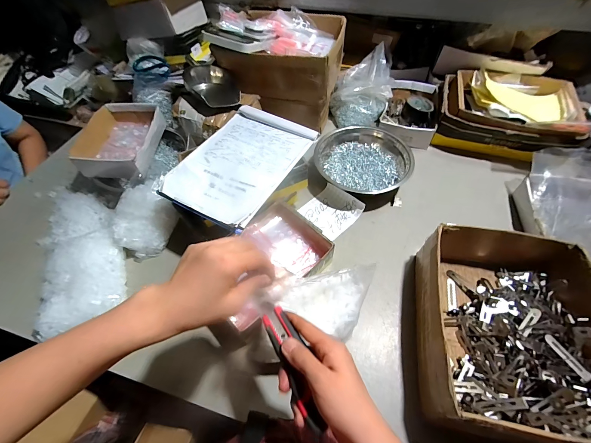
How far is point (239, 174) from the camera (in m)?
0.577
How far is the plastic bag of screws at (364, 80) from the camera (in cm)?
85.1
